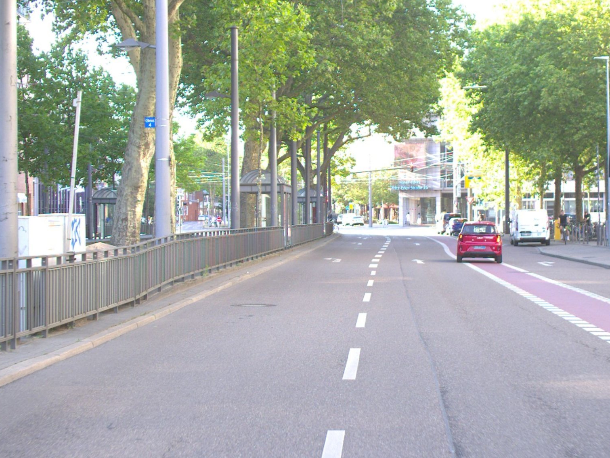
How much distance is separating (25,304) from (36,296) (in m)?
0.77

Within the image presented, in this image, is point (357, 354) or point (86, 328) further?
point (86, 328)

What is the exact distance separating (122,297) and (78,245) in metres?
2.51

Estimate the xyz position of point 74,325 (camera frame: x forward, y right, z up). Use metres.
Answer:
(17.76, -2.95, -1.22)

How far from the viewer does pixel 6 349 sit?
1483 centimetres

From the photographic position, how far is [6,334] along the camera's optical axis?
47.1 ft

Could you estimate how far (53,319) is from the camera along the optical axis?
53.3 ft

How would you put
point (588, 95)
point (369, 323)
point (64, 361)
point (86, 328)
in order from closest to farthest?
point (64, 361), point (86, 328), point (369, 323), point (588, 95)

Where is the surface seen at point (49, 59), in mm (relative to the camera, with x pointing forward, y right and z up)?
(69516, -12817, 8431)

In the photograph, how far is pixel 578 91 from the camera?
7683 cm

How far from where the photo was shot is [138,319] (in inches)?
754

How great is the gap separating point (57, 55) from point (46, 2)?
35.8 m

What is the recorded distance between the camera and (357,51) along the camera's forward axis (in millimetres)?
55305

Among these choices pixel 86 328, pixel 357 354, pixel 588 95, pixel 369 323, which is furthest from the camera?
pixel 588 95

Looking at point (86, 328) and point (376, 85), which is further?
point (376, 85)

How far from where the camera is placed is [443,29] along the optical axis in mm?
59852

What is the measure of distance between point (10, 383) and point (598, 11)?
228 feet

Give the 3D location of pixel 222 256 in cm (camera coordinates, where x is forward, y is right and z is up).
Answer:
(3176, -189, -62)

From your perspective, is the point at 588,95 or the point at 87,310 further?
the point at 588,95

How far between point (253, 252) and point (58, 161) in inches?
1385

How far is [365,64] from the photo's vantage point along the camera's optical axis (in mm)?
57470

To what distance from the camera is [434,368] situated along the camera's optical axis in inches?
540

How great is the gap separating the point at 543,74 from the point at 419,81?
1632 centimetres
